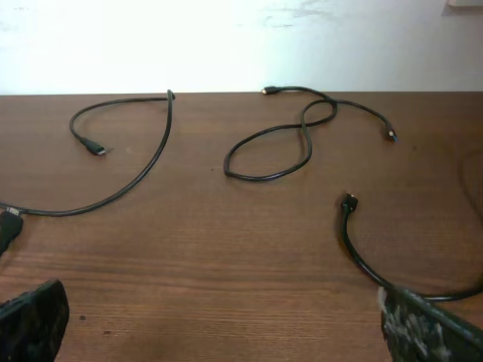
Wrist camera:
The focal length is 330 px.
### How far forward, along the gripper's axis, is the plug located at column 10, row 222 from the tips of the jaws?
20.9 centimetres forward.

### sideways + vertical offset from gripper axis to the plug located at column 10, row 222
The gripper should go 22.3 centimetres to the left and 10.5 centimetres down.

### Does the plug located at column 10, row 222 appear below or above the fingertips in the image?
The plug located at column 10, row 222 appears above the fingertips in the image.

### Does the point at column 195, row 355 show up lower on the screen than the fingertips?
Yes.

